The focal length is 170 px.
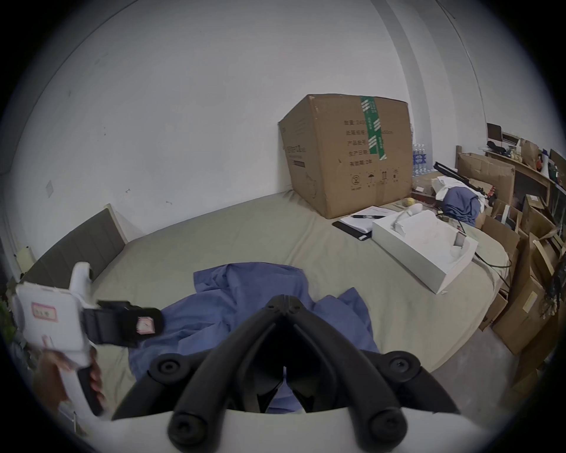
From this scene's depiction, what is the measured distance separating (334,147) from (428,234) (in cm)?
43.8

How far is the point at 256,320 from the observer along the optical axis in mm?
77

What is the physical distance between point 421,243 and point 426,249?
2.8cm

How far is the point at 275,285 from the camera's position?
360 mm

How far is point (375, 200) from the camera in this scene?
0.689 meters

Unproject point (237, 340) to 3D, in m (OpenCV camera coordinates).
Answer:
(-0.020, 0.050, 0.061)

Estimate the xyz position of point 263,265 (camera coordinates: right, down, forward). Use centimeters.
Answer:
(-4.9, 9.9, 42.5)

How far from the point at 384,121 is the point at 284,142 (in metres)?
0.651

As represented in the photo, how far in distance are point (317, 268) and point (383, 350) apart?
266 mm

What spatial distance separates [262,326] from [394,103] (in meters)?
0.907

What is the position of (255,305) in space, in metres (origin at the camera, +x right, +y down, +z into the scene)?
(-0.056, 0.161, 0.316)

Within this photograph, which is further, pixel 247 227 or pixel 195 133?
pixel 195 133

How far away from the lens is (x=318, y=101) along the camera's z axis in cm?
48.2

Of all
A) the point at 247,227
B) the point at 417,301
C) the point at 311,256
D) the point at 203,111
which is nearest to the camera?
the point at 417,301

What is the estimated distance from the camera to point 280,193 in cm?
118.6

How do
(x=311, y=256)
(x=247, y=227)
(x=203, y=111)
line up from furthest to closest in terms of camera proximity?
(x=203, y=111), (x=247, y=227), (x=311, y=256)

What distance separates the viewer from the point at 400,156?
2.037ft

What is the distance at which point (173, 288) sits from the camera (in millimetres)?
454

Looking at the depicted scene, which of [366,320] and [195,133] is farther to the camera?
[195,133]

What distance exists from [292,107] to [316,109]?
0.646 m

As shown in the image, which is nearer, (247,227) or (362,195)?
(362,195)

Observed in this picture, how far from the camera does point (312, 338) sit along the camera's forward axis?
0.064m

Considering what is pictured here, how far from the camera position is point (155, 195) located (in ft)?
3.331
